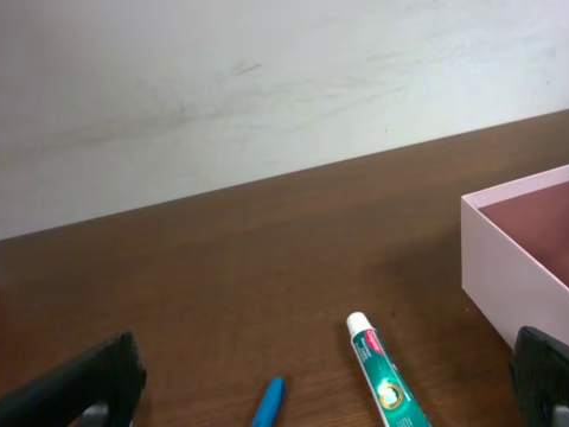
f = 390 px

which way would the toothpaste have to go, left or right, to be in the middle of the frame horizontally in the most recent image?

left

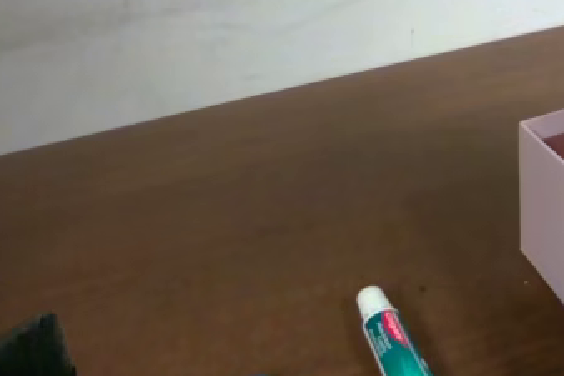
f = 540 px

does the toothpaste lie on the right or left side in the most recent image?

right

